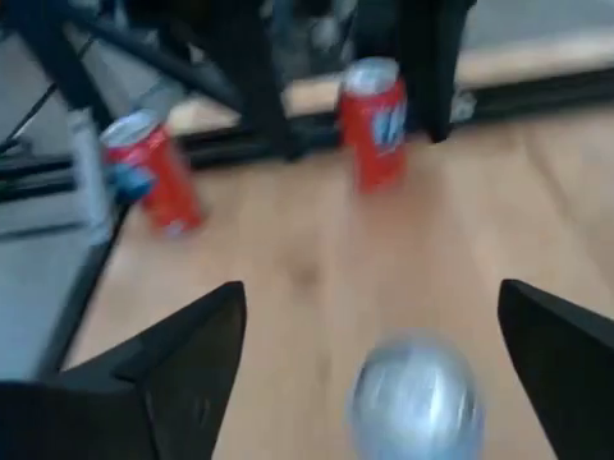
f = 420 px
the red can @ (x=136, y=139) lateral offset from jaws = 0.184 m to the left
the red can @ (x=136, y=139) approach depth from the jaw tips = 0.272 m
